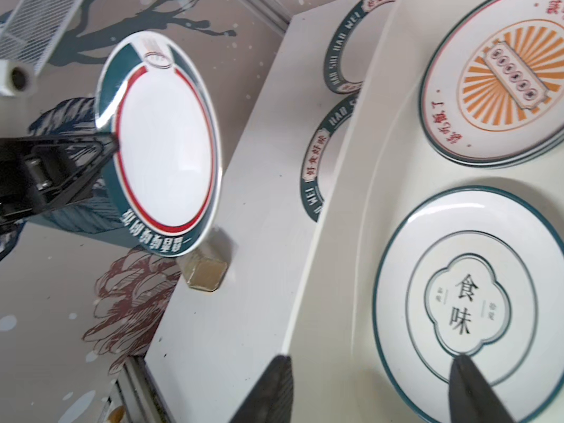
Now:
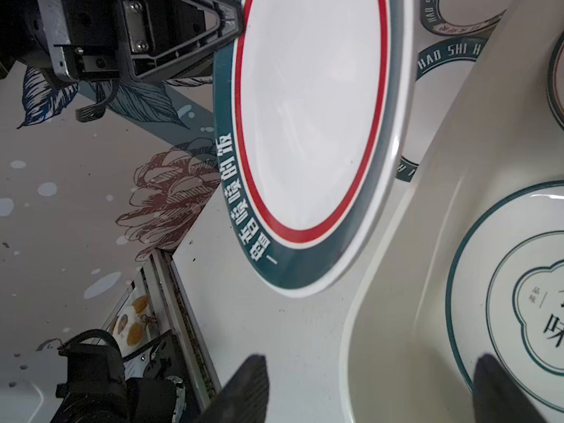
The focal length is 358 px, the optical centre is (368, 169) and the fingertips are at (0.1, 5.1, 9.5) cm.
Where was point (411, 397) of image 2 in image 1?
[355, 419]
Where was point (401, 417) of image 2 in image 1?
out of view
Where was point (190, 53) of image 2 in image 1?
[83, 174]
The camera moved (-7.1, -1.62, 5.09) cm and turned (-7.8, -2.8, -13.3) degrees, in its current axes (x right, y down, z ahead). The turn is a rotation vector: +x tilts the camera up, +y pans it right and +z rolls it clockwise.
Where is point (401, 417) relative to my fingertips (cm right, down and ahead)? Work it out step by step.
In image 1: out of view, so can't triangulate
Depth ≈ 26.3 cm
Right of the camera ≈ 2.4 cm
Down from the camera ≈ 17.1 cm
Offset = (right, down, depth) − fingertips = (2.4, 17.1, 26.3) − (0.1, 5.1, 9.5) = (2.3, 12.0, 16.8) cm
Would closing now pinch that exact spot? no
